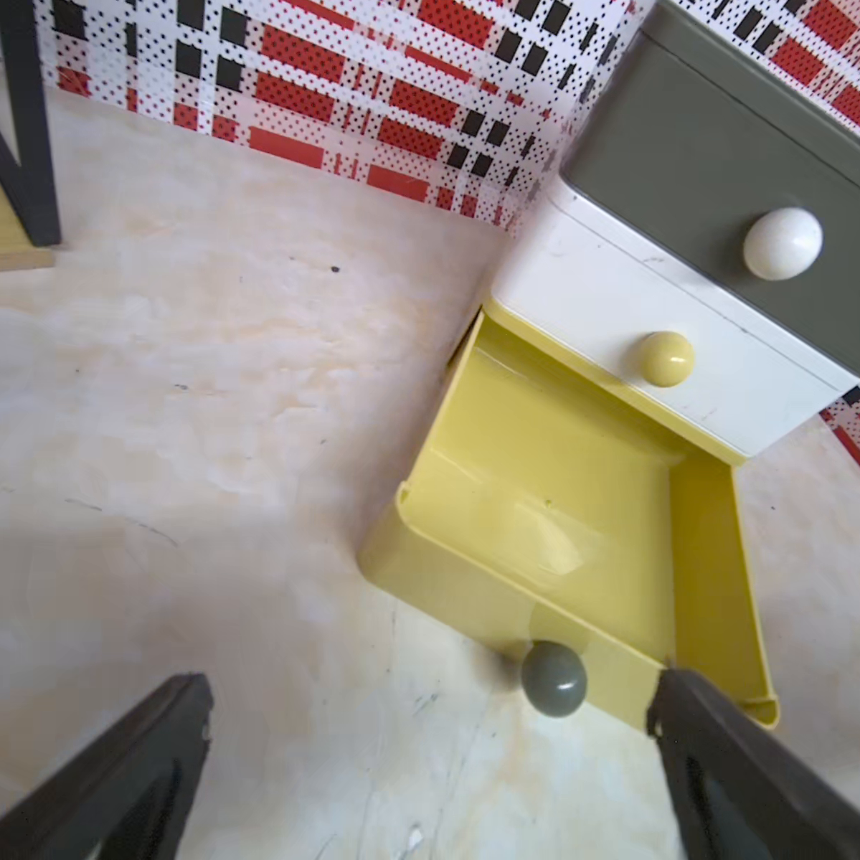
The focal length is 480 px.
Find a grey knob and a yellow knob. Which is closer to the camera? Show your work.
Grey knob: at (549, 673), depth ≈ 20.8 cm
Yellow knob: at (664, 356), depth ≈ 25.7 cm
Compare the depths: 20.8 < 25.7
Closer to the camera: grey knob
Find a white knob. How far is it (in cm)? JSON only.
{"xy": [784, 239], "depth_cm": 20.9}
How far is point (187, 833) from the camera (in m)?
0.160
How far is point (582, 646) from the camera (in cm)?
21.6
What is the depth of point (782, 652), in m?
0.330
